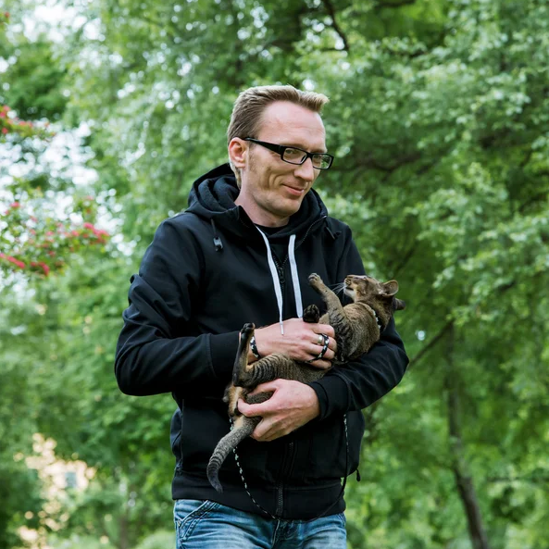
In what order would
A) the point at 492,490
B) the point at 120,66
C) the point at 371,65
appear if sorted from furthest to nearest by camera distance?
the point at 492,490, the point at 120,66, the point at 371,65

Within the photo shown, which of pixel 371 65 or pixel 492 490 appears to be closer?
pixel 371 65

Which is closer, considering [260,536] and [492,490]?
[260,536]

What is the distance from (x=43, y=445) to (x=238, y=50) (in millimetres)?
10624

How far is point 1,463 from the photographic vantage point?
18.4m

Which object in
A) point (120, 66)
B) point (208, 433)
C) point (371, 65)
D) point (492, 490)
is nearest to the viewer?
point (208, 433)

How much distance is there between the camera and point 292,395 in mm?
3075

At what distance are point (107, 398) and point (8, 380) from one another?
6.41ft

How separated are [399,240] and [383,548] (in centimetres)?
1523

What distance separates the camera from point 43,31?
2094 centimetres

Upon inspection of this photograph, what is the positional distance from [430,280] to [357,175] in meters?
2.49

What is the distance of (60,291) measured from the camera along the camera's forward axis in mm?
20132

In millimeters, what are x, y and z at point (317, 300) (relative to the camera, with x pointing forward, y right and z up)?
(3521, 160, -98)

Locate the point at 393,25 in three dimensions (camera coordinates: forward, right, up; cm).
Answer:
(1647, 209, 439)

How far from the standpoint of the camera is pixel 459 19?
43.1 ft

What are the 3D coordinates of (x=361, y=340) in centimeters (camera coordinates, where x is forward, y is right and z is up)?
(353, 33, -25)

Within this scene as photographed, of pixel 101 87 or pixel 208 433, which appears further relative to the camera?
pixel 101 87

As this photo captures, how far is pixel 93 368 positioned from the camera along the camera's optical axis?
18.0 metres

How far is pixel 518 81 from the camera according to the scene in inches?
467

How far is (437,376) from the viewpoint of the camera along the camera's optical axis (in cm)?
1762

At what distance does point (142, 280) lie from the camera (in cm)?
325

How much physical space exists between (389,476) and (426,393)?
1958mm

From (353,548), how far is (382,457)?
454 cm
